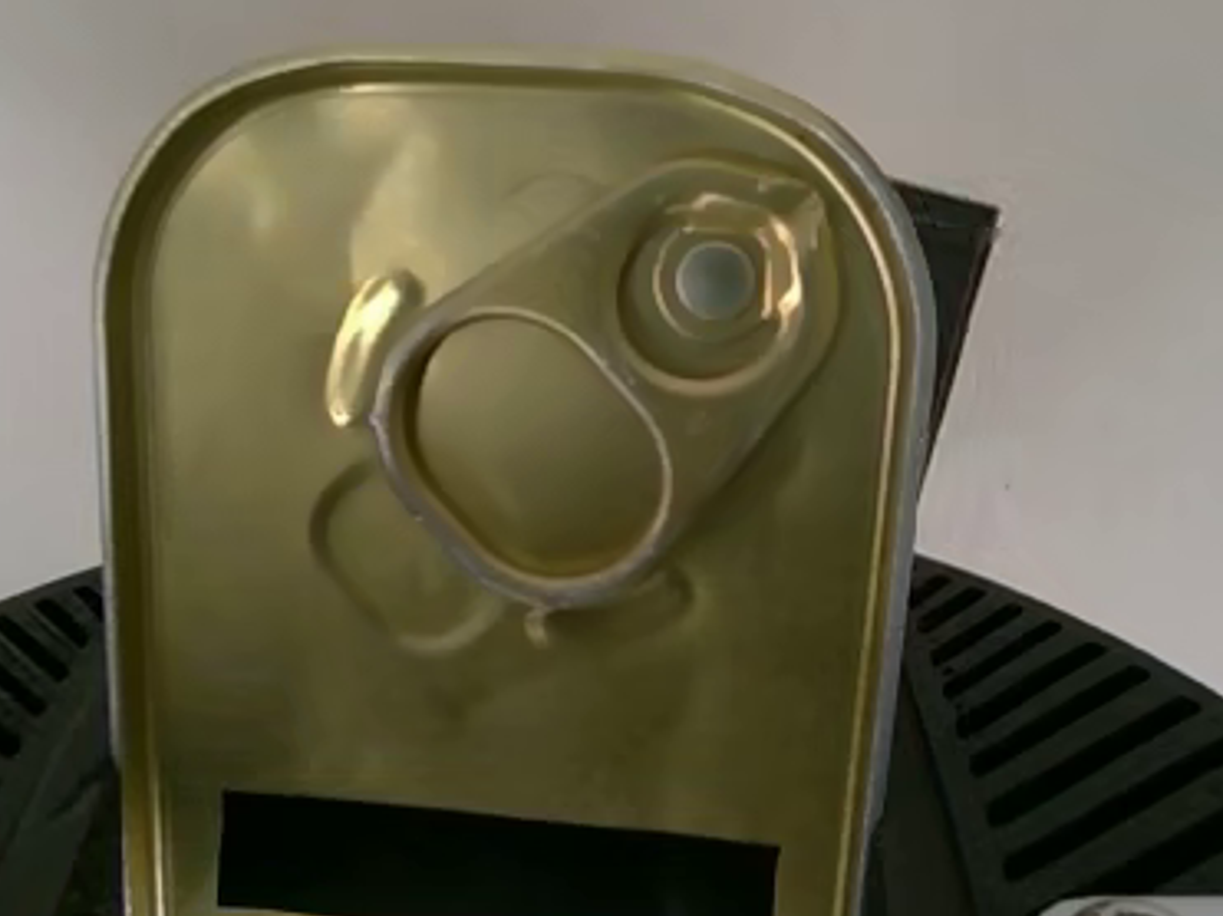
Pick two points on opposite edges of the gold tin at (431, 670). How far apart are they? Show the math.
True span ≈ 5.8 cm
Endpoints: (113, 670), (898, 670)
Span in the image = 898 - 113 = 785 px
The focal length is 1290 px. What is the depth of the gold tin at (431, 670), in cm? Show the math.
Distance from the camera = focal length * true span / span in the image = 1290 * 5.8 / 785 = 9.5 cm
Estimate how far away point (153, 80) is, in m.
0.207
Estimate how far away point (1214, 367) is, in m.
0.223
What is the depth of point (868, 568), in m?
0.091
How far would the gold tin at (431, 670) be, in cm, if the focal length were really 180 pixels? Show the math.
Distance from the camera = focal length * true span / span in the image = 180 * 5.8 / 785 = 1.3 cm
